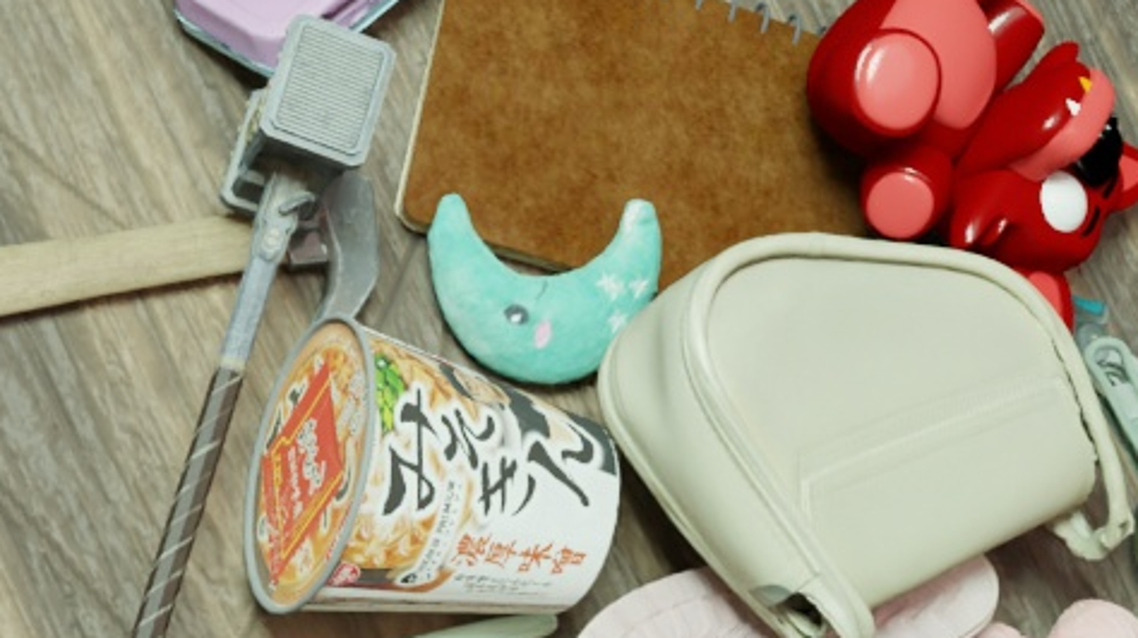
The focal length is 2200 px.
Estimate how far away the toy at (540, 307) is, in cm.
99.0
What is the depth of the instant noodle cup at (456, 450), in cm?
91.9
